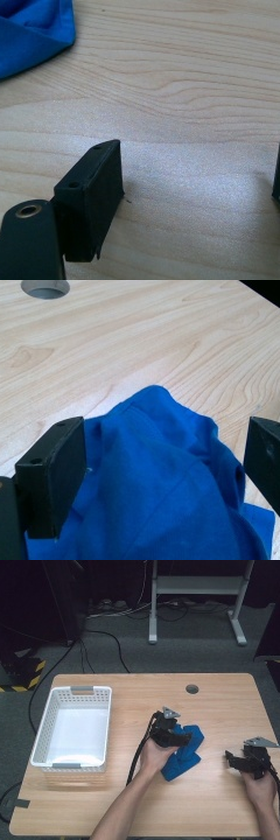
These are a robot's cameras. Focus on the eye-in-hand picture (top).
* **the spot at (19,62) distance to camera:** 14.3 cm
* **3D dist the spot at (60,116) to the spot at (231,91):** 8.7 cm
* **shallower of the spot at (98,258) and the spot at (231,91):** The spot at (98,258)
* **shallower of the spot at (60,116) and the spot at (85,254):** The spot at (85,254)
* **camera-to-spot at (94,103) distance:** 13.3 cm
* **the spot at (279,121) camera range:** 11.4 cm
* **distance between the spot at (279,121) and the spot at (85,254):** 10.0 cm
